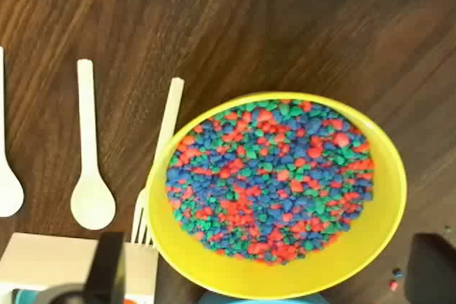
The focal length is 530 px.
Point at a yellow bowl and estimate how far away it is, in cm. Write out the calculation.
Pixel: (371, 234)
Opposite edges: (148, 195), (406, 195)
Size in pixels = 406 − 148 = 258 px
Real size ≈ 17.2 cm
Distance from the camera = focal length × real size ÷ size in pixels = 530 × 17.2 ÷ 258 = 35.3 cm
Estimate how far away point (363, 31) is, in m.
0.349
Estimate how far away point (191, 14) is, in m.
0.349
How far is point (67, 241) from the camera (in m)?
0.469
